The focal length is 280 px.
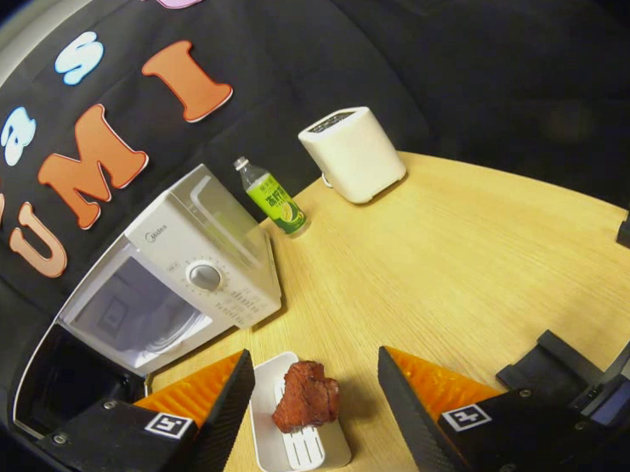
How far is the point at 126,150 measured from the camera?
2.067ft

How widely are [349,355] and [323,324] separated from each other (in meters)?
0.067

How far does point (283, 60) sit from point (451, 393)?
87.6cm

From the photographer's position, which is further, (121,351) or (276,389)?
(121,351)

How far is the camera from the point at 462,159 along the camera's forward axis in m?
0.798

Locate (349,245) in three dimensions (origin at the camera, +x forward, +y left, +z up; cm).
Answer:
(43.2, -5.6, -1.8)

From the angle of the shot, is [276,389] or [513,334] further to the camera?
[276,389]

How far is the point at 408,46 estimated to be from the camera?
57.4cm

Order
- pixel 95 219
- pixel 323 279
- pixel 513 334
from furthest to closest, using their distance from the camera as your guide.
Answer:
pixel 95 219 > pixel 323 279 > pixel 513 334

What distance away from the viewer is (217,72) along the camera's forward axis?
2.021 ft

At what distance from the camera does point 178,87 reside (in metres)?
0.603

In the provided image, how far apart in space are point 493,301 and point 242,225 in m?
0.416

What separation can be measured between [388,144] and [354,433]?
461 mm

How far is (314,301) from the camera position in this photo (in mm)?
370

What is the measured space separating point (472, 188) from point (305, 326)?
1.055 feet

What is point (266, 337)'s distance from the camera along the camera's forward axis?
1.220ft

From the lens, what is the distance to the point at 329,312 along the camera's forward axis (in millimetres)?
334

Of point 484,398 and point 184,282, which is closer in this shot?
point 484,398

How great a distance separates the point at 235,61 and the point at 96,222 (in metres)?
0.727

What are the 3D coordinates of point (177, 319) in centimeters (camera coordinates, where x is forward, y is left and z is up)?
(44.6, 26.0, -18.1)

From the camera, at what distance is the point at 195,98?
25.04 inches

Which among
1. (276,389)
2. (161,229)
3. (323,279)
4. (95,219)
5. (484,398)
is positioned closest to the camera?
(484,398)

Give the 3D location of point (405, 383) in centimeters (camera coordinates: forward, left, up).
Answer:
(10.1, -4.1, -7.5)
